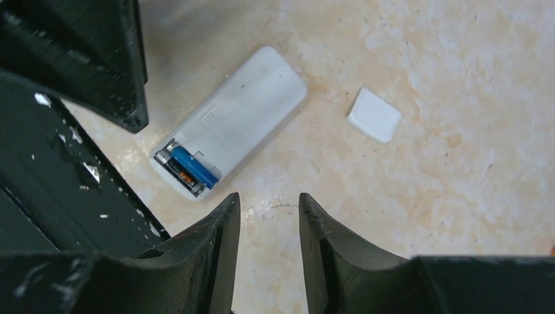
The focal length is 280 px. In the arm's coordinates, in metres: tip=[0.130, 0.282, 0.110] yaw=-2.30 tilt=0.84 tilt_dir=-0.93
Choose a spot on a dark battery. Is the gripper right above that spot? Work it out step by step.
Dark battery: pixel (176, 169)
Spot straight below the gripper: (246, 176)
Gap right in the picture ≈ -0.056 m
Gap up in the picture ≈ 0.007 m
Picture right, in the arm's axes = (cos(yaw), sin(yaw)) = (cos(-2.30), sin(-2.30)) = (-0.666, -0.746)
Picture up, in the arm's axes = (-sin(yaw), cos(yaw)) = (0.746, -0.666)
Move = gap right × picture right + gap up × picture up = -0.056 × (-0.666, -0.746) + 0.007 × (0.746, -0.666) = (0.043, 0.037) m
Goal = tip + move = (0.130, 0.282) + (0.043, 0.037) = (0.173, 0.319) m
Distance to move = √(0.043² + 0.037²) = 0.057 m
Lined up (within 0.02 m)? 0.057 ≥ 0.02, so no
